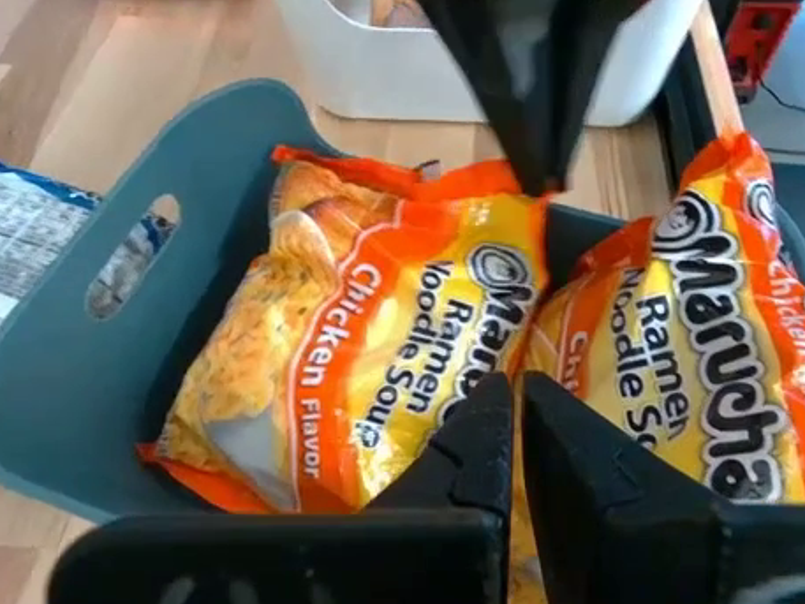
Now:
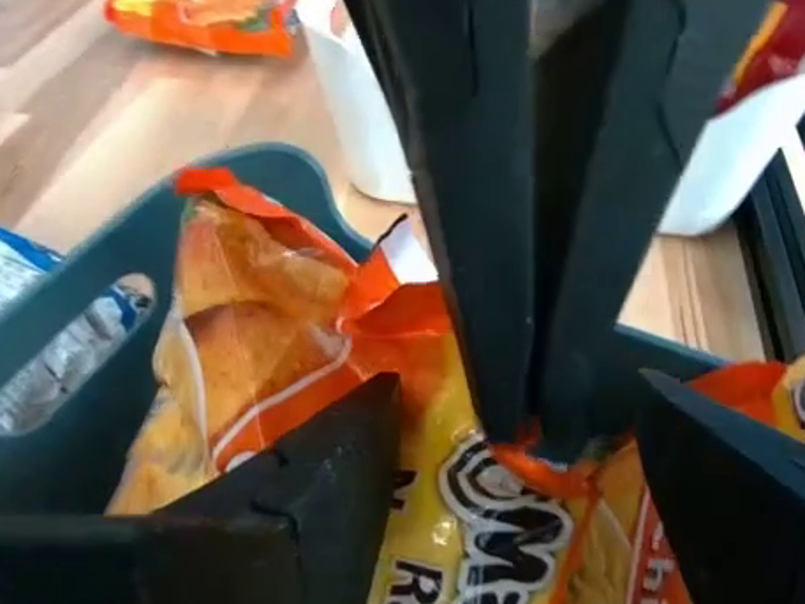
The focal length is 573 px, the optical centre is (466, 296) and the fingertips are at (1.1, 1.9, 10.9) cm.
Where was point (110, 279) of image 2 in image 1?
[148, 202]
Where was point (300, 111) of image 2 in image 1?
[263, 40]
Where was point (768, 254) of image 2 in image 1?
[677, 137]
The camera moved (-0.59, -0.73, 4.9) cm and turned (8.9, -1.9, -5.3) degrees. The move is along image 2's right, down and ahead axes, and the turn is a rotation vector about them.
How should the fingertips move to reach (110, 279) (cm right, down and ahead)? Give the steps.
Match in image 1: (148, 202)
Lens distortion: small
With the camera's turn undone = (148, 202) rotated by (-8.9, 1.9, 5.3) degrees = (183, 266)
Parallax in x = 183 − 110 = 73 px
Pixels from centre = 183 − 466 = -283 px
Depth = (focal length × move right − pixels from centre × move ahead) ÷ parallax = (573 × (-0.59) − (-283) × 4.9) ÷ 73 = (-338.07 − (-1386.7)) ÷ 73 = 1048.63 ÷ 73 = 14.4 cm
Right of the camera ≈ -9.1 cm
Down from the camera ≈ -0.4 cm
From the fingertips = (right, down, depth) − fingertips = (-9.1, -0.4, 14.4) − (1.1, 1.9, 10.9) = (-10.2, -2.3, 3.5) cm
Between the fingers? no
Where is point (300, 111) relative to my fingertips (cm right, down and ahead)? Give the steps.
Match in image 1: (263, 40)
Lens distortion: small, but the shift is too small to rely on once the turn is undone
Depth by eye ≈ 30.9 cm
Right of the camera ≈ -9.1 cm
Down from the camera ≈ -10.0 cm
From the fingertips = (right, down, depth) − fingertips = (-9.1, -10.0, 30.9) − (1.1, 1.9, 10.9) = (-10.2, -11.9, 20.0) cm
Between the fingers? no
